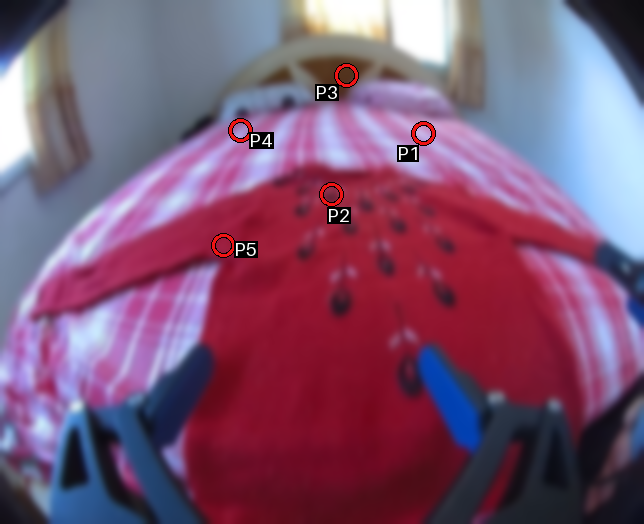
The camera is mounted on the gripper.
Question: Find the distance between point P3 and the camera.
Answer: 1.303m

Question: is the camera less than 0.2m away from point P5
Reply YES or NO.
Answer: NO

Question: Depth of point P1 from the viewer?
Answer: 0.718m

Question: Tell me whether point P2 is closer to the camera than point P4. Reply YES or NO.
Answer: YES

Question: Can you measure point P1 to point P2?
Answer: 0.635m

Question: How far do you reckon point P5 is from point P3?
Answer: 1.738m

